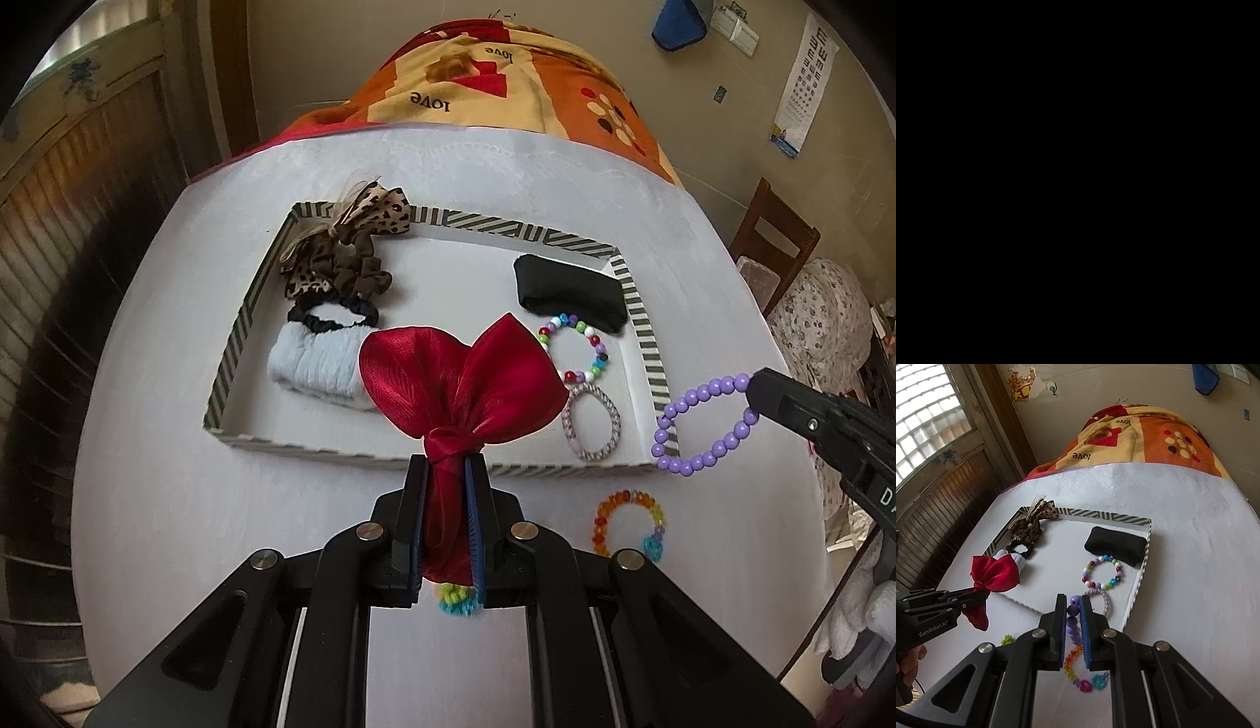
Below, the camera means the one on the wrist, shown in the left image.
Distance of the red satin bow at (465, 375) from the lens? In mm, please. 126 mm
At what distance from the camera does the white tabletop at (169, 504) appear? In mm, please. 173 mm
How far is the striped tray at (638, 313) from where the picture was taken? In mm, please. 279 mm
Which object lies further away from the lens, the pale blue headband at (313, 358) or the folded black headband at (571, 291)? the folded black headband
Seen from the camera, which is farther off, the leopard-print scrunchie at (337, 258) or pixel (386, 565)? the leopard-print scrunchie at (337, 258)
